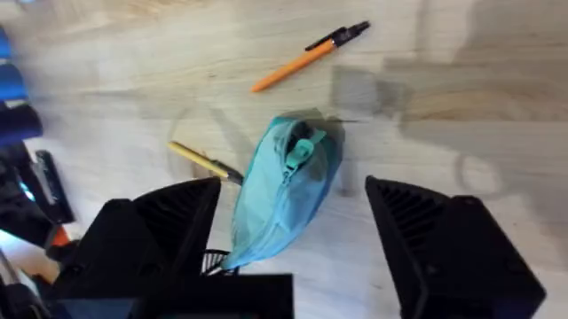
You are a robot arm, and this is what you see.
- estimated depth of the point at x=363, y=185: 14 inches
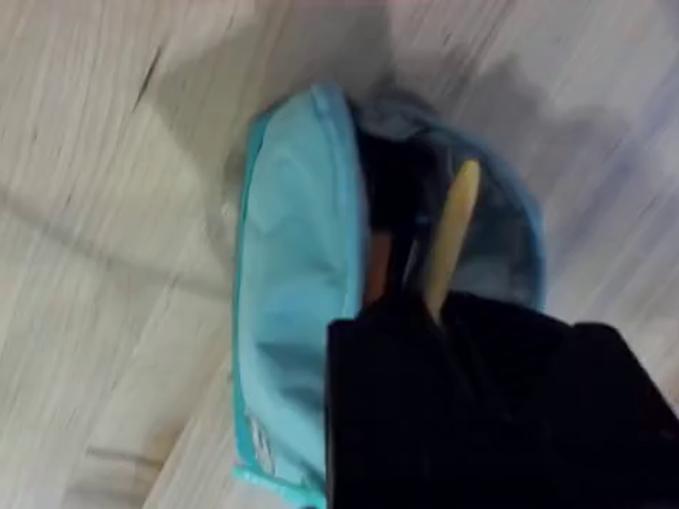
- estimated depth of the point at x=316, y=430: 9 inches
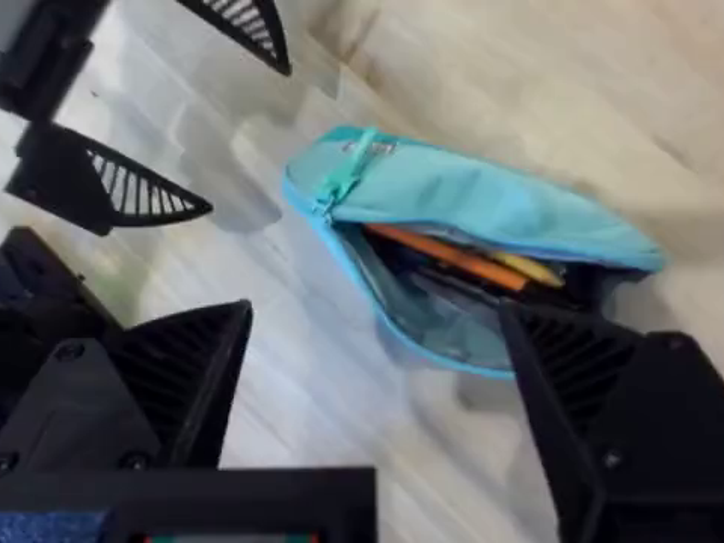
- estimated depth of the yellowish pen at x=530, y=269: 13 inches
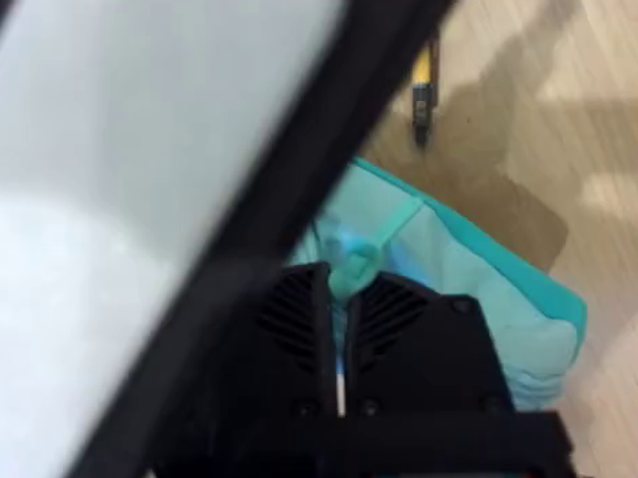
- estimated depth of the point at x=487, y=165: 11 inches
